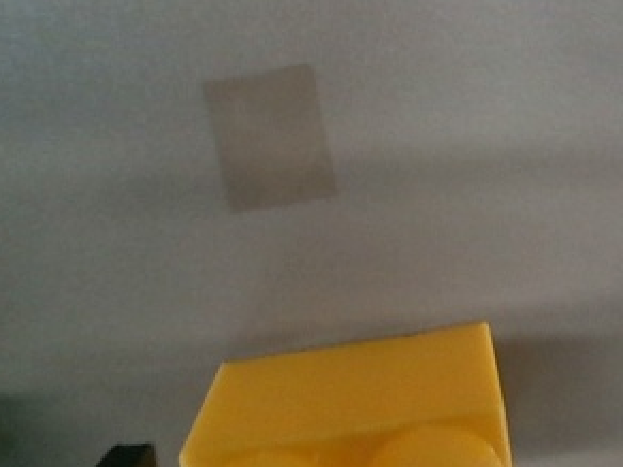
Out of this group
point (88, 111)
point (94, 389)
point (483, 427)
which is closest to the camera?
point (483, 427)

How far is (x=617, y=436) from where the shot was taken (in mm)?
199

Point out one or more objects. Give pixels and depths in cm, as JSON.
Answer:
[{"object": "yellow block", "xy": [350, 463], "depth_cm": 16.9}]

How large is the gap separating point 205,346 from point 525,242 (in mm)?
78

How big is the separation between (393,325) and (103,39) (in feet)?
0.297

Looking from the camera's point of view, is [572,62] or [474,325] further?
[474,325]

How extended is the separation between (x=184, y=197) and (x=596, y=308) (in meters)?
0.098

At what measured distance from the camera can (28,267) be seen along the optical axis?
20.1 centimetres

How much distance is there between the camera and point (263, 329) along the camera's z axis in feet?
0.659

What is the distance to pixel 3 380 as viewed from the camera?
0.211 meters

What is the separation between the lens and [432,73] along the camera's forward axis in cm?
17.7

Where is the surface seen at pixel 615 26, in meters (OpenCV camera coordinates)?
(0.066, -0.045, 0.169)

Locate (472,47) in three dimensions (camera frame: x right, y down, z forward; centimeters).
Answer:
(3.5, -4.0, 17.4)

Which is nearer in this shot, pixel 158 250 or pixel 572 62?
pixel 572 62

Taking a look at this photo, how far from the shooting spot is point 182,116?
0.186 meters

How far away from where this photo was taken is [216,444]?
175 mm

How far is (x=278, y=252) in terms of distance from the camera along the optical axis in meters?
0.194

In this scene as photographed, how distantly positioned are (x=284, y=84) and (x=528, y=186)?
0.193 feet
